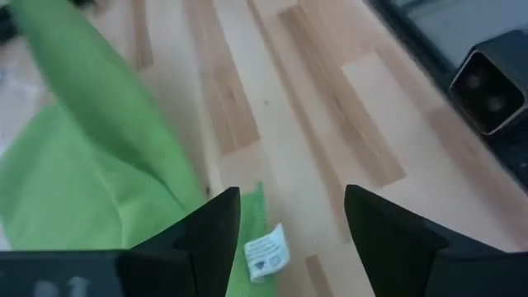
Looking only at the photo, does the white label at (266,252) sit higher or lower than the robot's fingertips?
In the photo, the white label at (266,252) appears lower than the robot's fingertips.

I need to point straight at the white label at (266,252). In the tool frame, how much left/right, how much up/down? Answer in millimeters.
Move the gripper 10 millimeters left and 41 millimeters down.

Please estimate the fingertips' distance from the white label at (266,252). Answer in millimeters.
The white label at (266,252) is 45 millimeters away.

